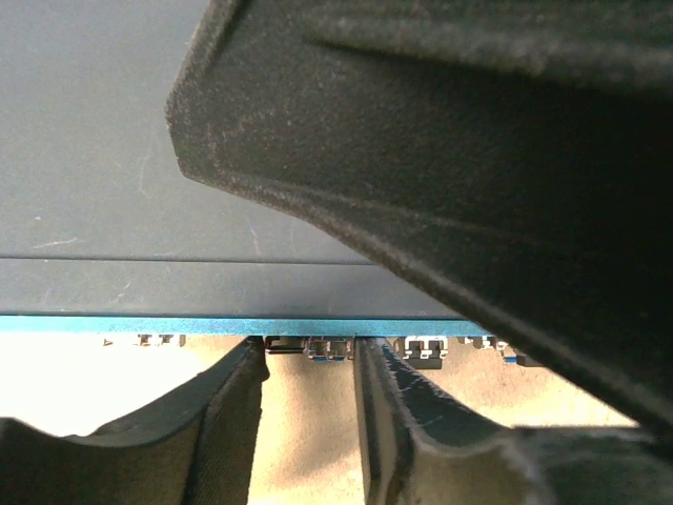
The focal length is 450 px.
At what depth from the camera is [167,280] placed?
127mm

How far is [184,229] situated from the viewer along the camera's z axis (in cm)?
13.0

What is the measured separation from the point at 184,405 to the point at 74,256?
69 mm

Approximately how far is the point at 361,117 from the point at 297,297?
86mm

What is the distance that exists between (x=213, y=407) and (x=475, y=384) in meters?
0.121

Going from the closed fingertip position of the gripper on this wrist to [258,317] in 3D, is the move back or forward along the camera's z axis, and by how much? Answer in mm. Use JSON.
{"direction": "back", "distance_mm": 20}

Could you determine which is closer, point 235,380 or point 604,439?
point 604,439

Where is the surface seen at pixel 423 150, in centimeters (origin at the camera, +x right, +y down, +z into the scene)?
(0.9, -1.1, 4.7)

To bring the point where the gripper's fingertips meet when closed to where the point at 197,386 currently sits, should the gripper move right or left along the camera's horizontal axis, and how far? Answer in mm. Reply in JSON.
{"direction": "left", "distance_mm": 23}

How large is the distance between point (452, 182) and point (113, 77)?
0.418 ft

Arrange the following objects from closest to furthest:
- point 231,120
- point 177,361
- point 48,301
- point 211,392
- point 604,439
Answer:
point 604,439 → point 231,120 → point 211,392 → point 48,301 → point 177,361

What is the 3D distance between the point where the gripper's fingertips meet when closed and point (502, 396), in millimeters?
82

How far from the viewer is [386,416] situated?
10.0 cm

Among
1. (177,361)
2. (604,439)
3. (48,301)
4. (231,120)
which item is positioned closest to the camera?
(604,439)

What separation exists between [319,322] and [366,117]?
88mm

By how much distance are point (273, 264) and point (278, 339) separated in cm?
2.5

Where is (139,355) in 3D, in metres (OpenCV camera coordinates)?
(-0.072, 0.038, 0.165)

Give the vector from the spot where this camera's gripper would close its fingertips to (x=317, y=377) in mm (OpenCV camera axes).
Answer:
(-1, 21, 21)

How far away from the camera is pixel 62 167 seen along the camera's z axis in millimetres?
130

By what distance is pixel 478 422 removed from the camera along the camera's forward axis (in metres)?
0.076

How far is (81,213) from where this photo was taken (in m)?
0.129

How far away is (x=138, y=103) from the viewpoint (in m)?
0.135

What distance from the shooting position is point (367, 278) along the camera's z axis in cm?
13.2

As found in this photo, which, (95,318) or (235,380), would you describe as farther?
(95,318)

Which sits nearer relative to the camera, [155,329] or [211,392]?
[211,392]

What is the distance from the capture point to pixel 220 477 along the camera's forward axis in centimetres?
8.6

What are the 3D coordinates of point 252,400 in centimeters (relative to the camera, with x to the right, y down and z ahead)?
(-2.2, 3.9, 11.9)
